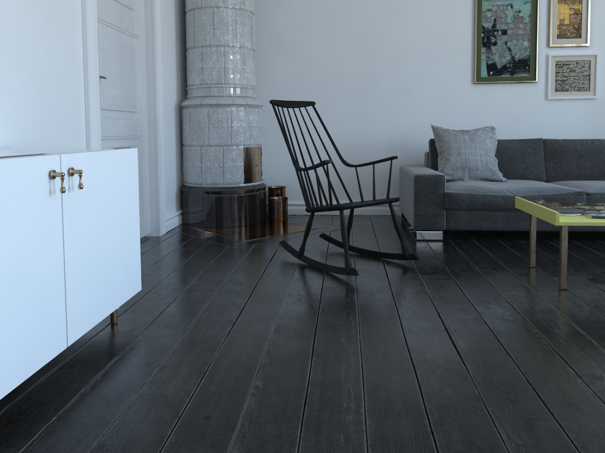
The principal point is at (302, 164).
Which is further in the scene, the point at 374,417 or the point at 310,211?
the point at 310,211

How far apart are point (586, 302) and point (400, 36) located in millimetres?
3034

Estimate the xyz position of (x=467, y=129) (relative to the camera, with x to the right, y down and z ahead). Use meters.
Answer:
(1.51, -0.32, 4.79)

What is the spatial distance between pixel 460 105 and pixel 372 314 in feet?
9.91

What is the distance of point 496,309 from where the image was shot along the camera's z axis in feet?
7.57

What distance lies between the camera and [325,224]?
443 cm

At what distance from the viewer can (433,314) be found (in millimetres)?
2250

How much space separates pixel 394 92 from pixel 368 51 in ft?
1.48

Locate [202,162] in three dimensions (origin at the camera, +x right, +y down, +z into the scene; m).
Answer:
(-0.83, -0.02, 4.33)

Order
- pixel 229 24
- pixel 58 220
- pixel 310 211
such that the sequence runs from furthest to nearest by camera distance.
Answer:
pixel 229 24 > pixel 310 211 > pixel 58 220

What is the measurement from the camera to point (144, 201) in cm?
387

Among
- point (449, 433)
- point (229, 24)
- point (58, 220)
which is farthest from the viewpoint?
point (229, 24)

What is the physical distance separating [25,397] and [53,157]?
731 mm

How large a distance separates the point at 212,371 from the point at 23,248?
72cm

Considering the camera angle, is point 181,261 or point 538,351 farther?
point 181,261

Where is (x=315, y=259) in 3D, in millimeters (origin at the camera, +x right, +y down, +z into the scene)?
(79, 590, 3218)

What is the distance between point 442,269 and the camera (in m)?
2.97

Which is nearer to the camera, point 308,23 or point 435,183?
point 435,183

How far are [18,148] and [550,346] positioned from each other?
126 inches

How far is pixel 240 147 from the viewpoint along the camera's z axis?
4353 mm

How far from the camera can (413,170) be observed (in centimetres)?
401

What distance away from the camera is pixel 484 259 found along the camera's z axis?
3.19 metres

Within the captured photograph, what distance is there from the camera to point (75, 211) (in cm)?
169
